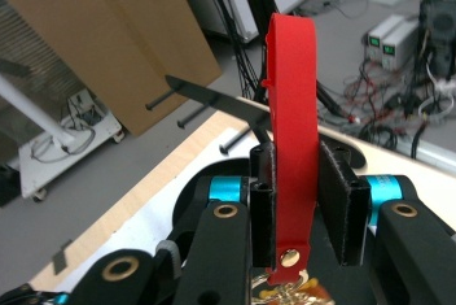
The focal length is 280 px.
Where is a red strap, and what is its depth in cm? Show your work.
Position in the image: (289, 82)
Endpoints: (276, 149), (318, 148)
Size in the image = √((318 − 276)² + (149 − 148)²) = 42 px
Actual size ≈ 1.4 cm
Depth = focal length × actual size ÷ size in the image = 280 × 1.4 ÷ 42 = 9.3 cm
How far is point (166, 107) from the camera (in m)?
1.784
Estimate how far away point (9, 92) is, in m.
1.528
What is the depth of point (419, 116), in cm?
115.9
